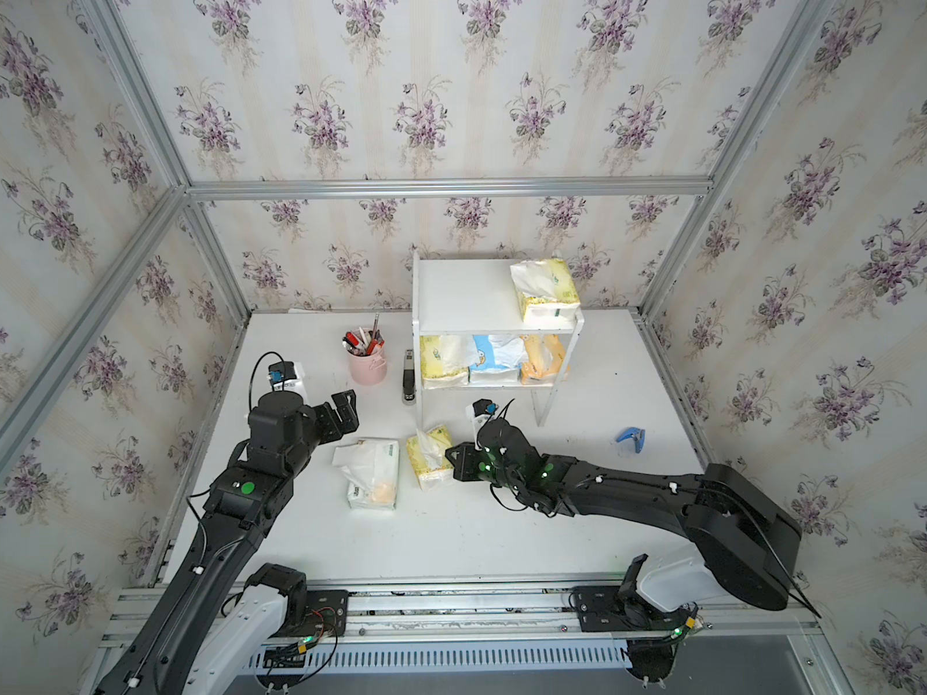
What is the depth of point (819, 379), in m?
0.74
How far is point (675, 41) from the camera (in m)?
0.79
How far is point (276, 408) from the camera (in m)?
0.54
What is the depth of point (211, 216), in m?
1.02
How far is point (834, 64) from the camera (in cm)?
70.9
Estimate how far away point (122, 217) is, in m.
0.79
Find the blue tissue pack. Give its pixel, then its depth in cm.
(487, 370), 83.5 cm
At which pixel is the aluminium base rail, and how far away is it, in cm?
(410, 627), 73.4 cm
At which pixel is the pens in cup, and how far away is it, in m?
(361, 343), 1.023 m
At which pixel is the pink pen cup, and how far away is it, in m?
(367, 370), 1.009 m
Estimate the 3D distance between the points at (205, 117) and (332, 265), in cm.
42.3
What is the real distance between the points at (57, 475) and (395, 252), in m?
0.81
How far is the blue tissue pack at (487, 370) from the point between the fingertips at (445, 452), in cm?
18.5
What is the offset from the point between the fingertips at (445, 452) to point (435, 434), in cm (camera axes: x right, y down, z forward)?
-1.8, -2.9, 3.7
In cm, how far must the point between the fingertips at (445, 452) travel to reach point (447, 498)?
10.7
